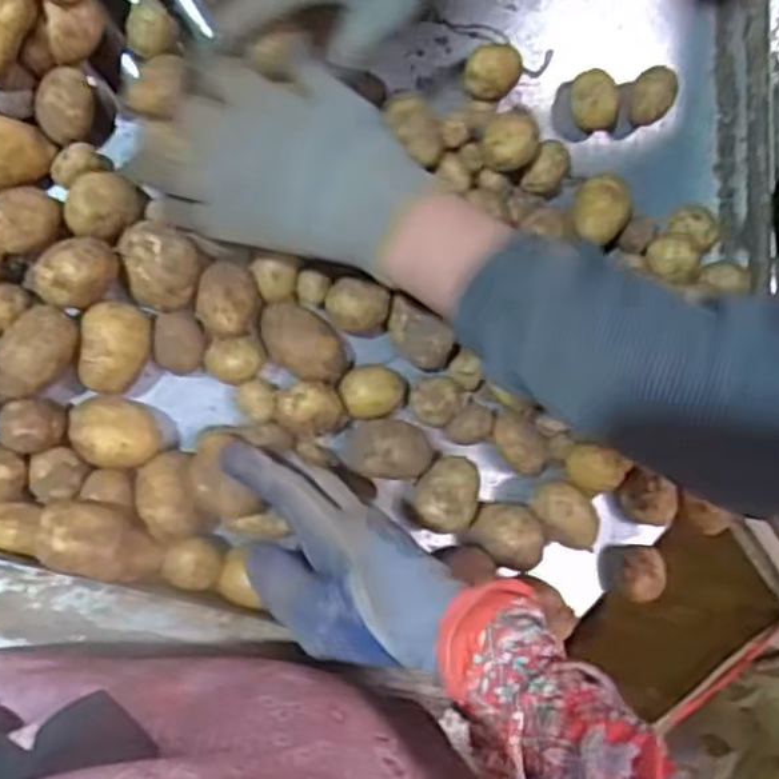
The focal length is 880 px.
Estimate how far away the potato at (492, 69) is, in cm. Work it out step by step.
Opposite edges: (462, 72), (523, 72)
Real size ~ 4.2 cm
Size in the image = 523 - 462 = 61 px
Distance from the camera = focal length * real size / size in the image = 880 * 4.2 / 61 = 60.6 cm
